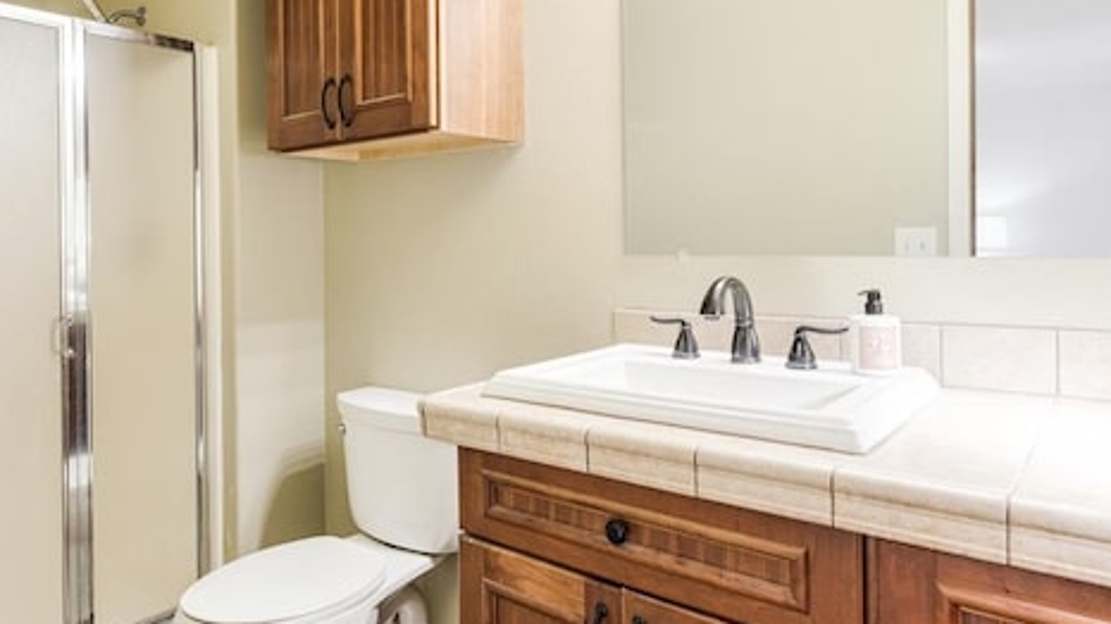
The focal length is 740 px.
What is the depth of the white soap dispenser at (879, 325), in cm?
116.7
